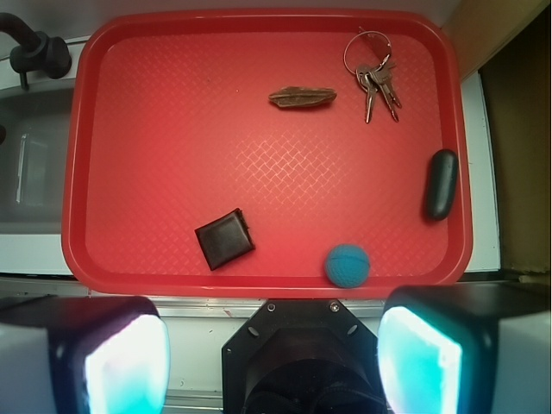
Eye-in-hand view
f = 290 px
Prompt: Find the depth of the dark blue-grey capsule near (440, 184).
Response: 274 millimeters

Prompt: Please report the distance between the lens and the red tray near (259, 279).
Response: 284 millimeters

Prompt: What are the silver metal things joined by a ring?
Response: A bunch of keys

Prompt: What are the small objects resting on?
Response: A red plastic tray

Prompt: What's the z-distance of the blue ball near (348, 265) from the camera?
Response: 259 millimeters

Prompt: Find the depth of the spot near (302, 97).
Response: 297 millimeters

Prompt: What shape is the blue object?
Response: It is round, like a ball.

